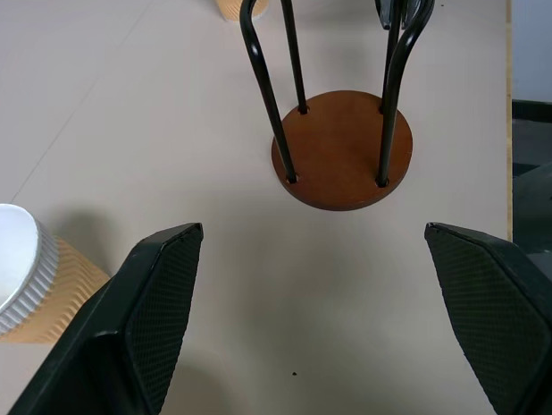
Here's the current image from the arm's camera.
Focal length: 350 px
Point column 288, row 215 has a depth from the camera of 25.8 centimeters.
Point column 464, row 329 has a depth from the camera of 8.4 centimeters.
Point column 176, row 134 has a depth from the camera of 31.4 centimeters.
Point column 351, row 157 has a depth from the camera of 26.0 centimeters.
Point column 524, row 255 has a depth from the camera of 7.3 centimeters.
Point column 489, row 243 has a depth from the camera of 7.7 centimeters.
